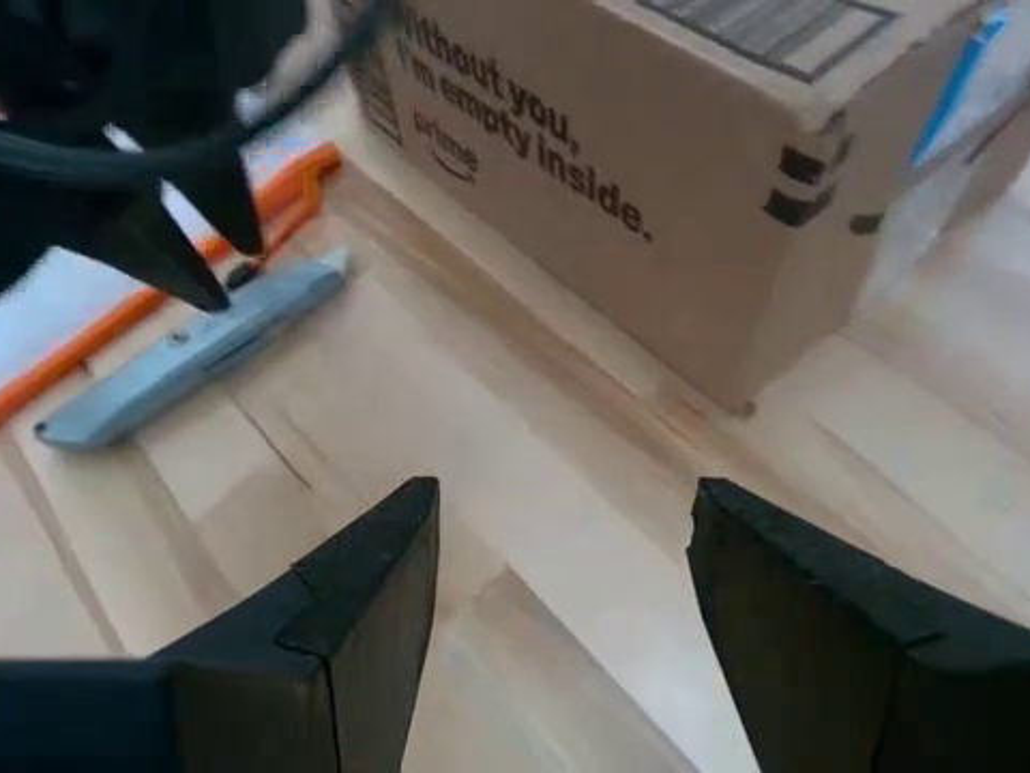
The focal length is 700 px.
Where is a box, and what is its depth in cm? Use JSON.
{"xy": [685, 140], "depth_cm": 21.5}
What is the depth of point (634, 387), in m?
0.312
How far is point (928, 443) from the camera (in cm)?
28.5
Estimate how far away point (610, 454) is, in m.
0.296
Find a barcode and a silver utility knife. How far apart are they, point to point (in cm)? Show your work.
Barcode: at (795, 35), depth: about 19.0 cm
Silver utility knife: at (217, 340), depth: about 32.3 cm
Difference across the image: about 22.4 cm
Depth difference = 32.3 - 19.0 = 13.3 cm
Distance = sqrt(difference across the image^2 + depth difference^2) = sqrt(22.4^2 + 13.3^2) = 26.1 cm
